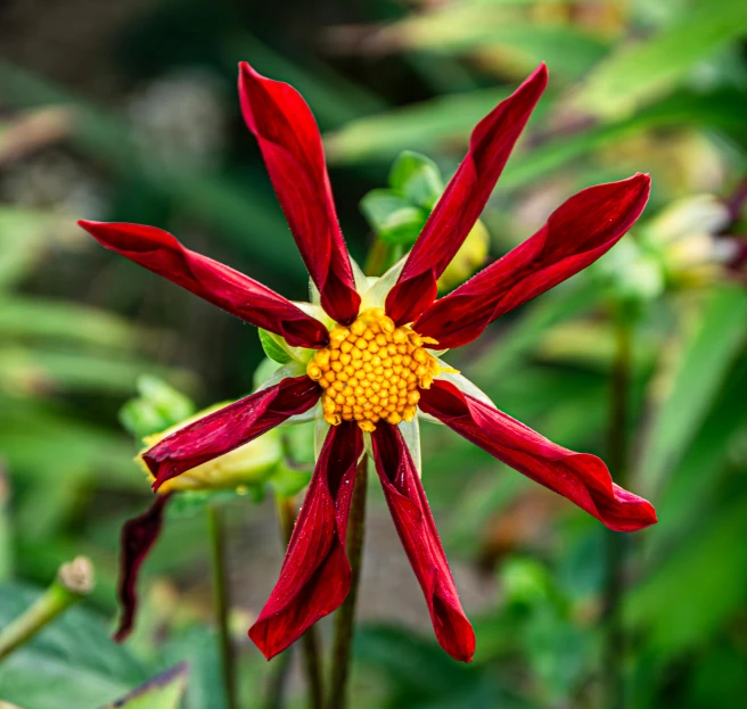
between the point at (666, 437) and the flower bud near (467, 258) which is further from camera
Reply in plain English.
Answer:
The point at (666, 437).
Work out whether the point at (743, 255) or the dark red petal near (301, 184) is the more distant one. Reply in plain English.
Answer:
It's the point at (743, 255).
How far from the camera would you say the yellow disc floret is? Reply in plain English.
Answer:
The depth is 267 millimetres.
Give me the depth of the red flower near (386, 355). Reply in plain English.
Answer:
I'd estimate 270 millimetres.
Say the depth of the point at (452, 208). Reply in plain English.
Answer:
Looks like 262 millimetres.
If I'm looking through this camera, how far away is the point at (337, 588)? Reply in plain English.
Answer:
About 255 millimetres.
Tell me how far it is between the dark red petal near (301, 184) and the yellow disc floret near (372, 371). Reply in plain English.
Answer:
Around 37 millimetres, point to point.
